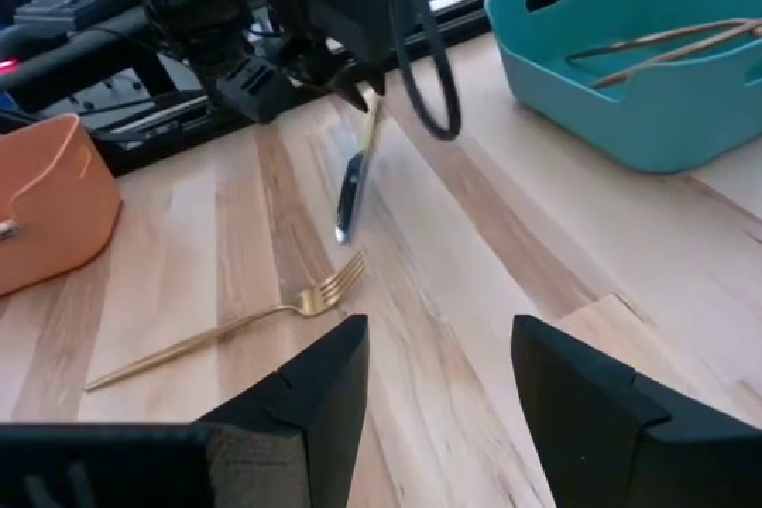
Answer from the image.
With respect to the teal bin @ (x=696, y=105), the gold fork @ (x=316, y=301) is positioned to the left in the frame.
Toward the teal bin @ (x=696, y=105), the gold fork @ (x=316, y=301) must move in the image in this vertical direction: up.
